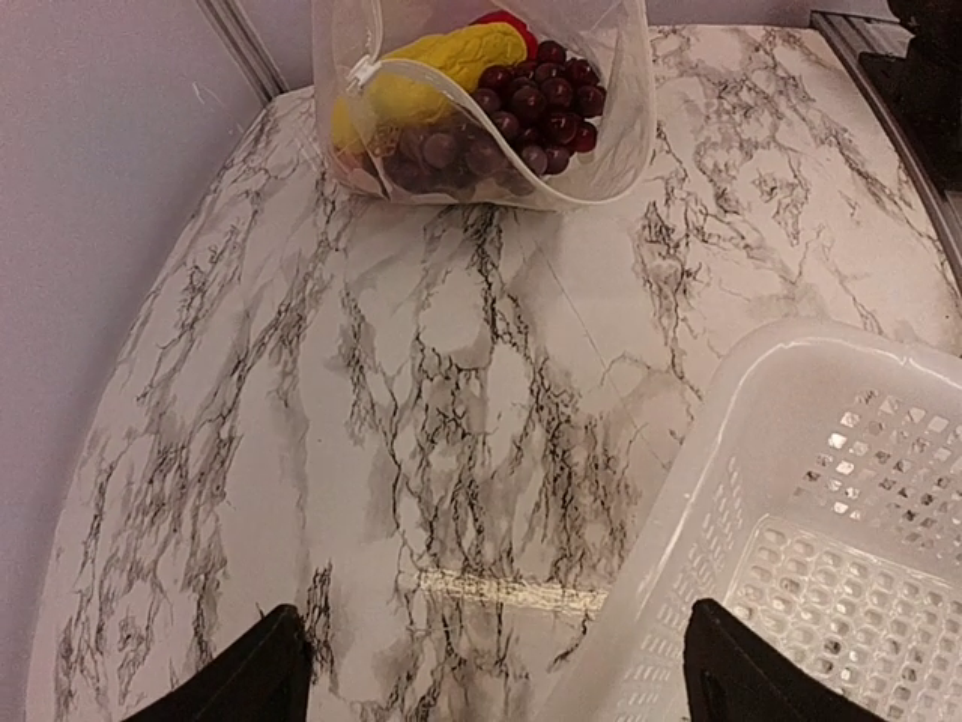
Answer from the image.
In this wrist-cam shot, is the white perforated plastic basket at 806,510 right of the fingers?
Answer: Yes.
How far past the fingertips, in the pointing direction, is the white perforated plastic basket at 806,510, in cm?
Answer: Around 9.1 centimeters.
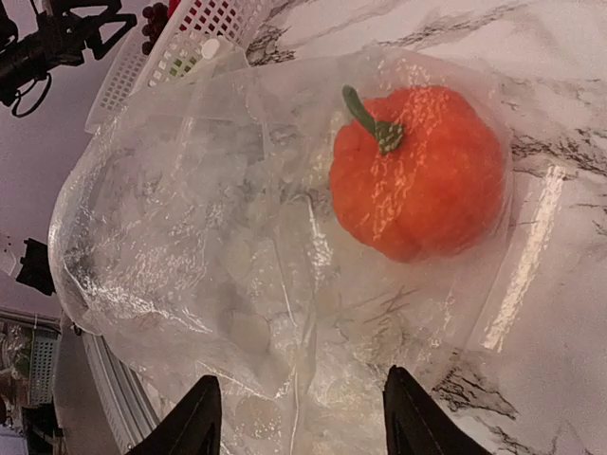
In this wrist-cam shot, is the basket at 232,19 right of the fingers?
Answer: No.
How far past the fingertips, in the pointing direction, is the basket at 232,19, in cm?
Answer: Around 29.3 centimeters.
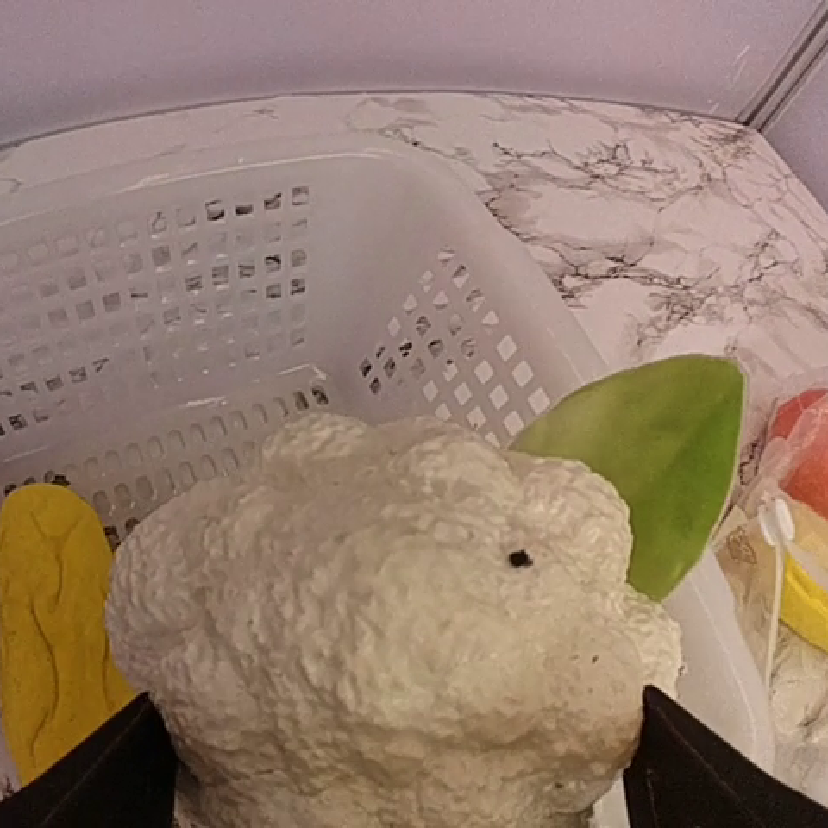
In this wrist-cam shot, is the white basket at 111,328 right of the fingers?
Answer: No.
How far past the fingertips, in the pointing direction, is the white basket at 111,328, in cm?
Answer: Around 13.3 centimeters.
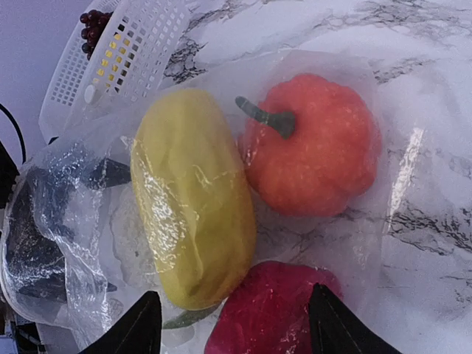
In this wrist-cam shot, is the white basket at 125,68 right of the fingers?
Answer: No.
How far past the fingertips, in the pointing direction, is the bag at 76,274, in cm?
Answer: Around 3.7 centimeters.
